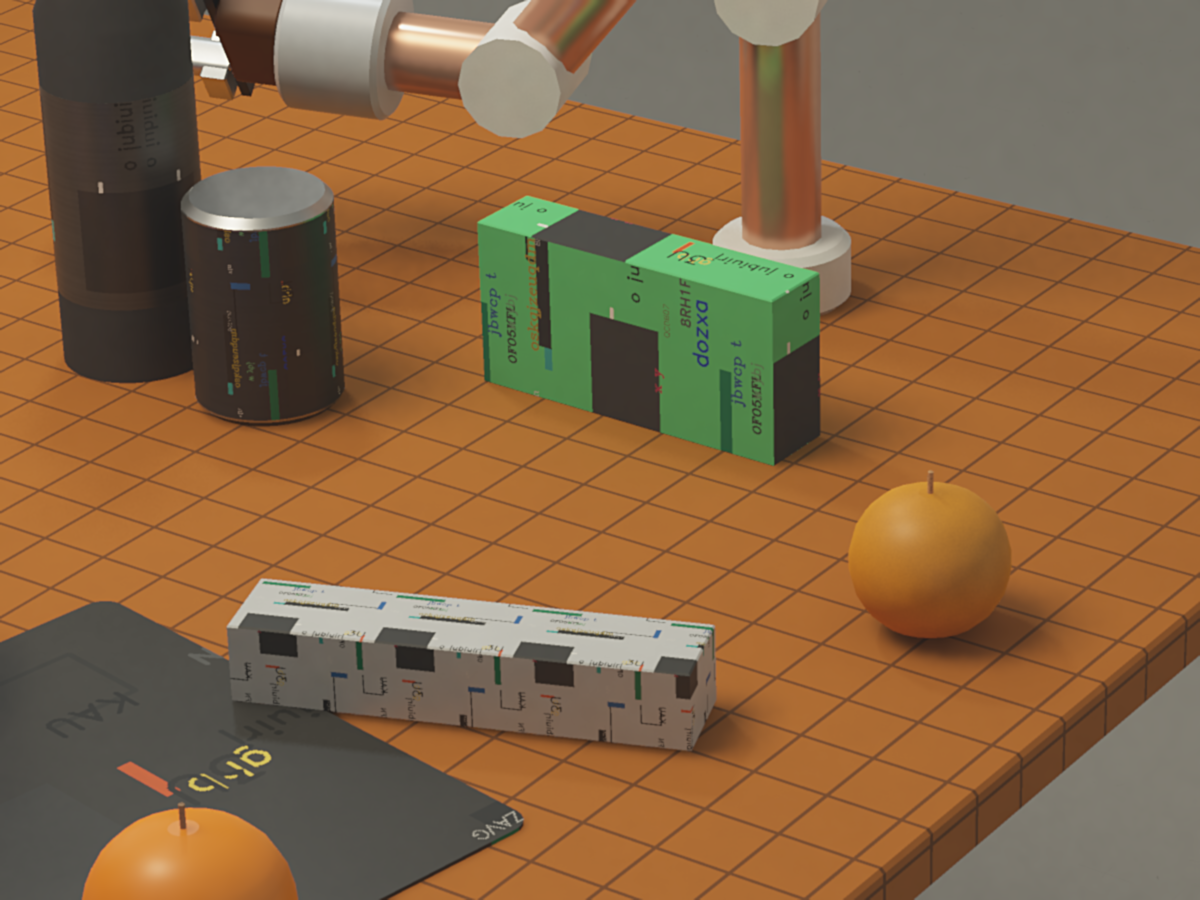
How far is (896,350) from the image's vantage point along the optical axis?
2.127 m

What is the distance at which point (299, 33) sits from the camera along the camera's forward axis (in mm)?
2168

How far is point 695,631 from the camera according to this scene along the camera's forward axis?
5.858 feet

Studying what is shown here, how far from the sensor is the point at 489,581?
1.915 m

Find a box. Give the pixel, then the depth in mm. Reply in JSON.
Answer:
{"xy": [474, 664], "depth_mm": 1777}

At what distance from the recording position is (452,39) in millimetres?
2168

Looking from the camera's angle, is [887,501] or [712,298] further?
[712,298]

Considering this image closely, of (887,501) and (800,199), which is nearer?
(887,501)

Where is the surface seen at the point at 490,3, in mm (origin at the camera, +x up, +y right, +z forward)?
(528, -130, 5010)

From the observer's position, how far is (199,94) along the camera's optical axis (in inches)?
97.40

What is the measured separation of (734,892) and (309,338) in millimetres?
483

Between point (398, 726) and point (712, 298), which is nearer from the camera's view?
point (398, 726)

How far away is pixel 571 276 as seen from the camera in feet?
6.709

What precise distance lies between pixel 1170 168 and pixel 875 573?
2733 mm

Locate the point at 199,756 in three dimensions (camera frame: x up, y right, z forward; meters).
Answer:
(-0.129, -0.168, 1.777)

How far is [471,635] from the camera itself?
1788 mm

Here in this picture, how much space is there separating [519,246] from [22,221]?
37.4 centimetres

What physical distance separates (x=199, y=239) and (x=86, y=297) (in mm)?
97
